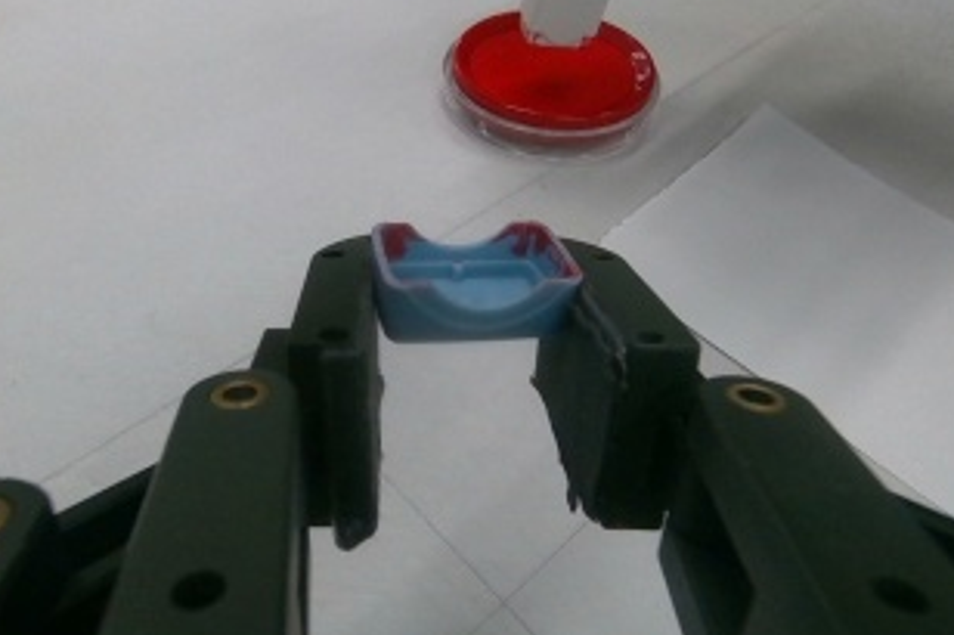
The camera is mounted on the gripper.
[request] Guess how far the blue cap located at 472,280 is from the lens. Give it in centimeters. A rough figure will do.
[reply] ~11 cm
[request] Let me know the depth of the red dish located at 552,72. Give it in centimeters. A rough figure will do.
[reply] ~25 cm
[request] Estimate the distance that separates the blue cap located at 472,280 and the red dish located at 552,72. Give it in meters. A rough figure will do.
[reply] ~0.17 m
